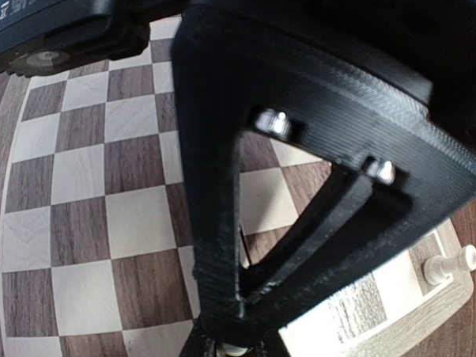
So if I just push forward from here, do I pass within 5cm of the white pawn at (439, 267)? (yes/no) No.
What's the range from the camera to the white pawn at (439, 267)? Tell me briefly. Relative to the camera, the white pawn at (439, 267) sits at a depth of 11cm.
